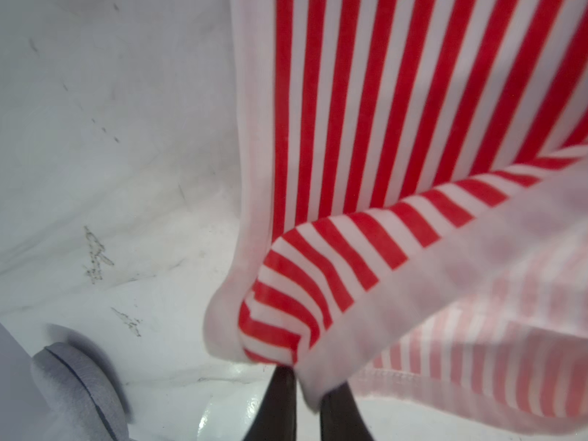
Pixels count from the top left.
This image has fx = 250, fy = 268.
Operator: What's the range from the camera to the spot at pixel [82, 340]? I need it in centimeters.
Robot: About 22.7 centimeters from the camera.
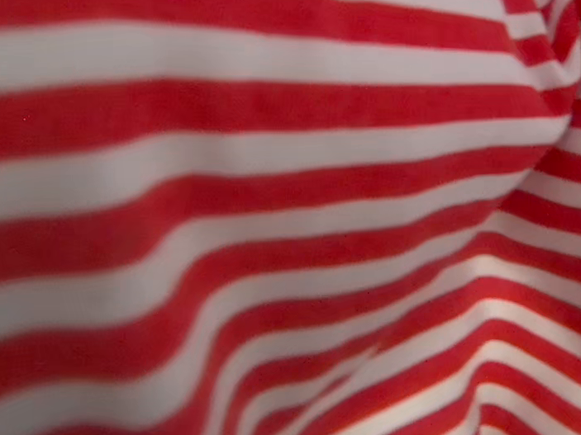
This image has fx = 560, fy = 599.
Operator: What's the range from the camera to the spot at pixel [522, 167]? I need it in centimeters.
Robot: About 8.9 centimeters from the camera.
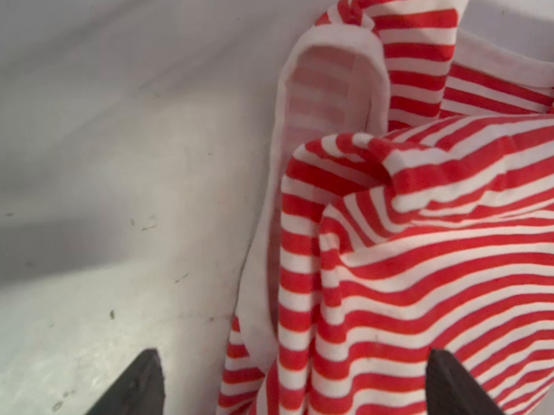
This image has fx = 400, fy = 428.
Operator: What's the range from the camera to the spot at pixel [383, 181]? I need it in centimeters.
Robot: About 10.2 centimeters from the camera.
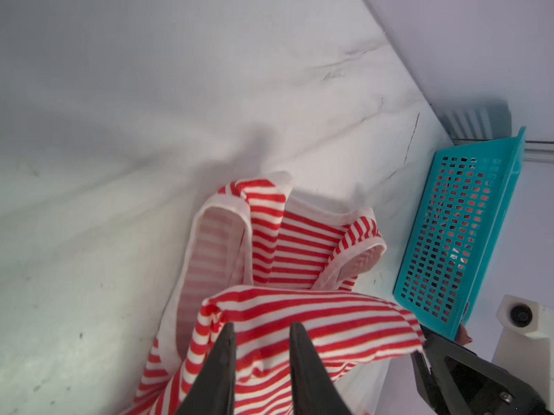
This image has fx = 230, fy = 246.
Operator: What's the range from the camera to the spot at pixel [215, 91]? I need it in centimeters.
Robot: About 13.3 centimeters from the camera.
